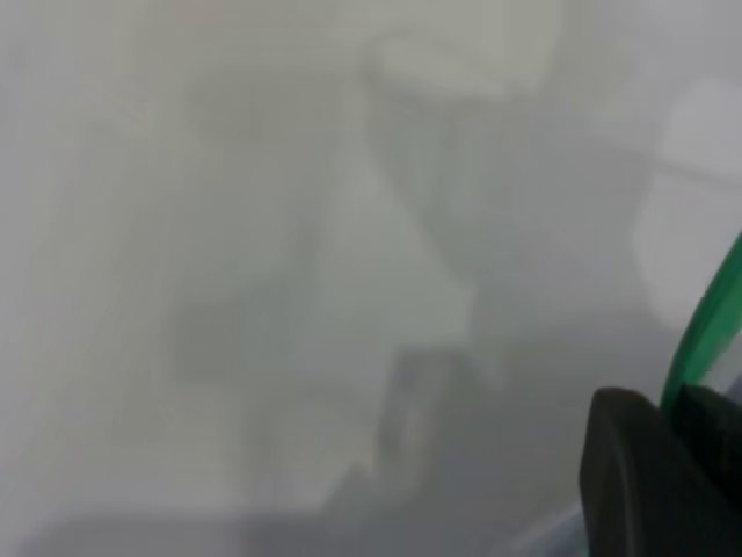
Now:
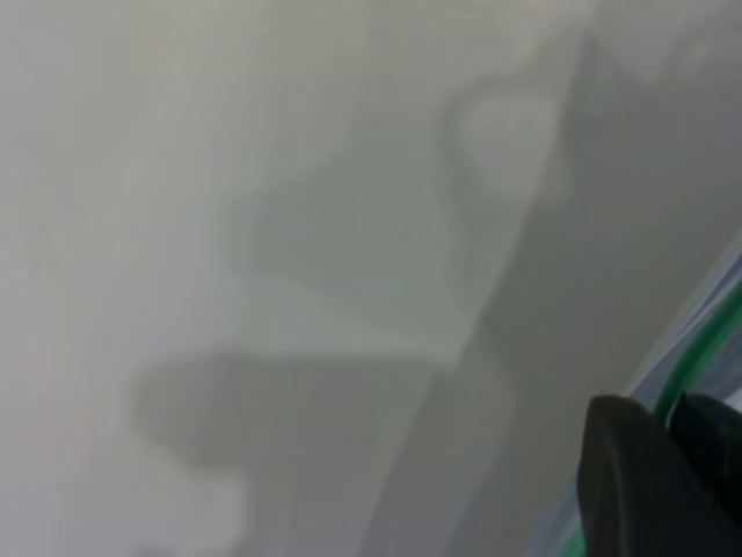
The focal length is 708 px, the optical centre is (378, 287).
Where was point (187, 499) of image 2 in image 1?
out of view
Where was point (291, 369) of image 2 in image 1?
[71, 537]
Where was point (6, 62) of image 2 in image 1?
out of view
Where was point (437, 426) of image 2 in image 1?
out of view
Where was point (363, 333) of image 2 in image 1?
[159, 497]
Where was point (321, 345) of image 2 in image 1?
[110, 509]
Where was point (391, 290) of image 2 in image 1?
[196, 449]
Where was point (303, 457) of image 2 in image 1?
out of view
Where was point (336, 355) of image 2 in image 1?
[126, 521]
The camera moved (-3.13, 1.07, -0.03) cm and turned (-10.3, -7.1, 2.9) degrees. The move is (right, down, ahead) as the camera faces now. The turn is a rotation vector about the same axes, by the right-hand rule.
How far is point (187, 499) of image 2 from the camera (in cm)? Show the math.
Same point in image 1: out of view, so can't triangulate
Estimated depth: about 21.8 cm
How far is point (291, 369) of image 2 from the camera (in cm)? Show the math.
Same point in image 1: (71, 537)
Lens distortion: small
Without the rotation = (71, 537) rotated by (10.3, 7.1, -2.9) degrees = (190, 405)
Shift in x = 190 - 291 = -101 px
Pixels from centre = 190 - 378 = -188 px
Depth = (focal length * move right - pixels from centre * move ahead) / shift = (708 * (-3.13) - (-188) * (-0.03)) / (-101) = (-2216.04 - 5.64) / (-101) = -2221.68 / (-101) = 22.0 cm
